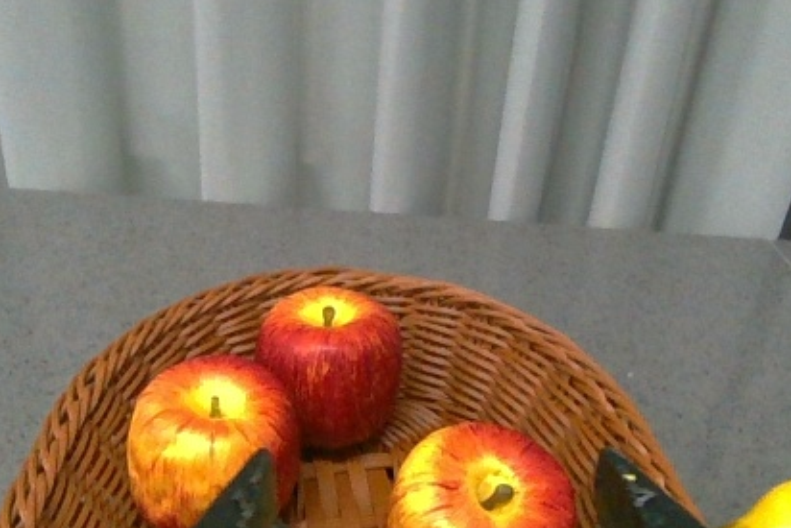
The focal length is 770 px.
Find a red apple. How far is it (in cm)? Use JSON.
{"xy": [329, 340], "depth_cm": 32.8}
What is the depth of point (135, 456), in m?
0.289
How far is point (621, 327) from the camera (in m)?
0.503
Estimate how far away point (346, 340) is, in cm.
32.9
